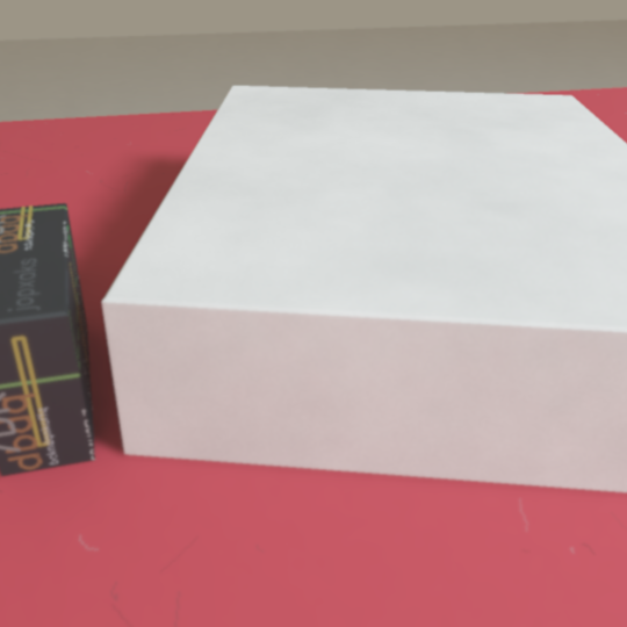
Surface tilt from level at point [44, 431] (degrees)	90
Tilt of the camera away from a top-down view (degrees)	58
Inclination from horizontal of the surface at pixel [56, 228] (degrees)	0
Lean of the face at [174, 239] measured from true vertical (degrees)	90
